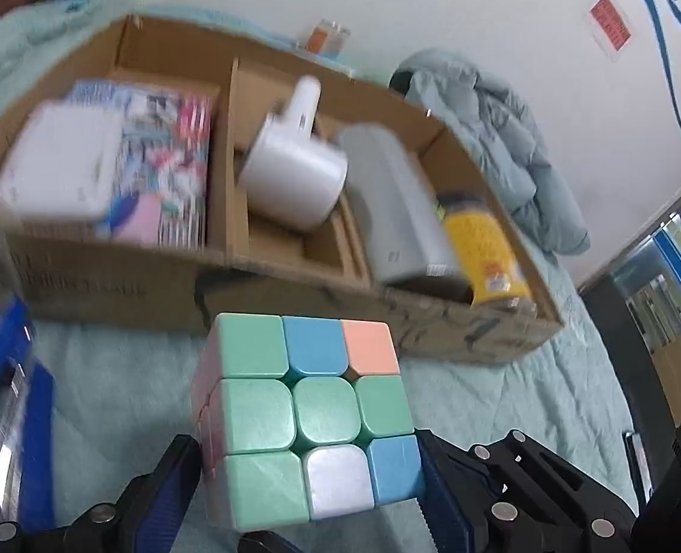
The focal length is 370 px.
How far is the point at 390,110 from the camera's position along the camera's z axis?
513 mm

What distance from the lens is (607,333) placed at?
2.25 metres

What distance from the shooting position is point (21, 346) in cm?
12.1

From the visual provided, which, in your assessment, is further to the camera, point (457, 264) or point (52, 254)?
point (457, 264)

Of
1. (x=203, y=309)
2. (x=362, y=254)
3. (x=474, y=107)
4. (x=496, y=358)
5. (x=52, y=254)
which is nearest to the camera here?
(x=52, y=254)

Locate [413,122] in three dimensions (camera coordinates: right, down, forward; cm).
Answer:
(11.6, -24.2, 53.4)

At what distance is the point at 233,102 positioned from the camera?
265 millimetres

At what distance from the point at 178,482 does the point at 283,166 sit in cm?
18.4

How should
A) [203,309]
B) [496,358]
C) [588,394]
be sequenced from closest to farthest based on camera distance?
[203,309]
[496,358]
[588,394]

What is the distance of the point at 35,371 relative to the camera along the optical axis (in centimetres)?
13.0

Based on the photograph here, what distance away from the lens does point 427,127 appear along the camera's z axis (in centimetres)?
54.1

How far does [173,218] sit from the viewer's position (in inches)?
8.05

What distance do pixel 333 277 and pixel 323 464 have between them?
121 mm

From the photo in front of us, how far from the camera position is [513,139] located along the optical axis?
655 millimetres

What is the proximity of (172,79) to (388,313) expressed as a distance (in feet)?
1.36

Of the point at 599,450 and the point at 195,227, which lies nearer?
the point at 195,227

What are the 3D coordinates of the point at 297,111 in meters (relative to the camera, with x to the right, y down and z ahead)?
(-0.030, -0.132, 0.270)

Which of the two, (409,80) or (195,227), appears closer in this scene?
(195,227)

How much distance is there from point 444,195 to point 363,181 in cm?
9.0

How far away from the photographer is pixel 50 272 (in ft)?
0.46

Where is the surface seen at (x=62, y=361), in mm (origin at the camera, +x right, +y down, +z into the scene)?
(-158, 42, 162)

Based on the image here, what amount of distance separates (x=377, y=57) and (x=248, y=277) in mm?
1077

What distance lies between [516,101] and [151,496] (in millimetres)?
848
